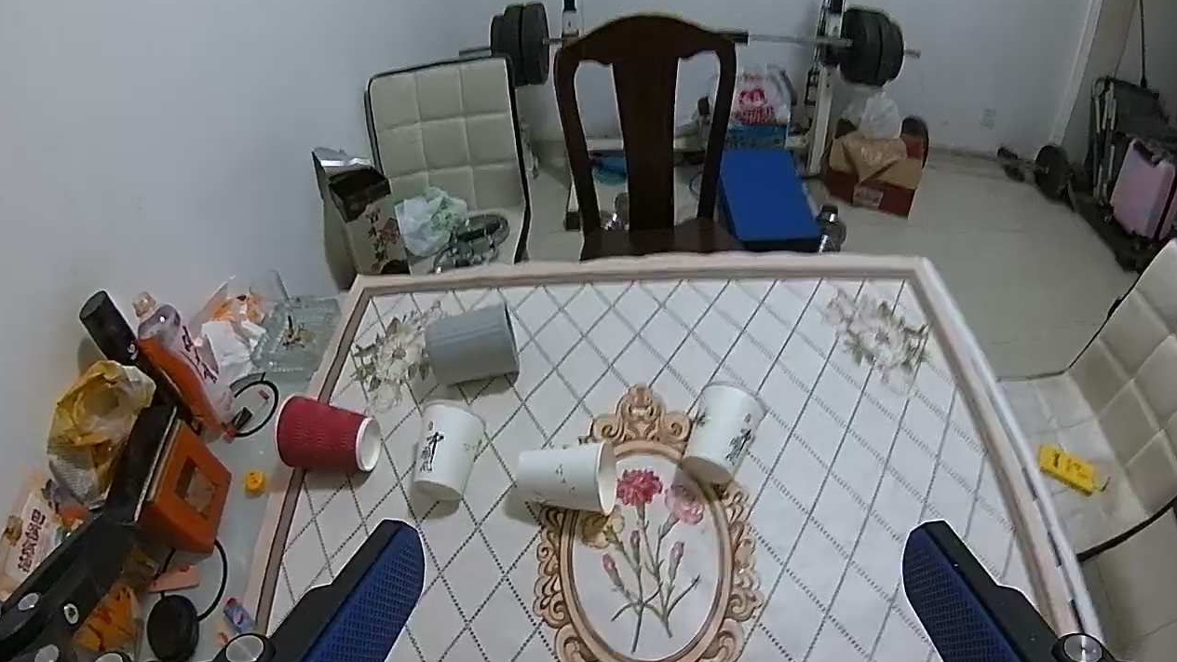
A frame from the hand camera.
Query: If I pad the canvas so the red cup @ (324, 434) ends up centred, which side needs no padding, left or right?
Result: right
Query: Would a person facing the camera need to reach to their right to get the red cup @ (324, 434)?
Result: yes
